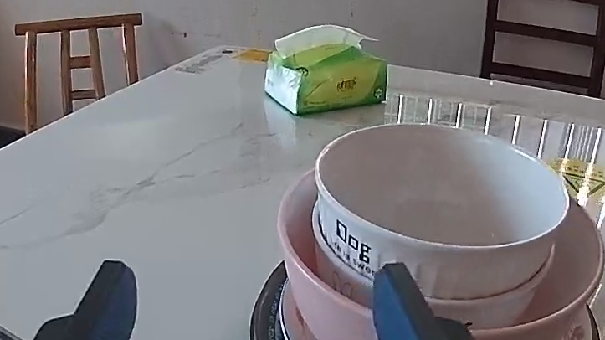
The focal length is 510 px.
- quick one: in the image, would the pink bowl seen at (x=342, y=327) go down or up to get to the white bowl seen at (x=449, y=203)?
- up
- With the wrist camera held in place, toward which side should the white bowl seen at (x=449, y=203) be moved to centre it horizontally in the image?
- left
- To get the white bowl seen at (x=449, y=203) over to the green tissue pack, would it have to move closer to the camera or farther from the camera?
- farther
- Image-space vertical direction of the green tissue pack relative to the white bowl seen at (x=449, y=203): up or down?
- up
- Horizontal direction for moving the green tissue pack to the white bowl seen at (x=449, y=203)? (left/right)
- right
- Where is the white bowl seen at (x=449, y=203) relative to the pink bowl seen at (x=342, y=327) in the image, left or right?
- right
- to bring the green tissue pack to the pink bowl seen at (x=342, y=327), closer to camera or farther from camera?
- closer
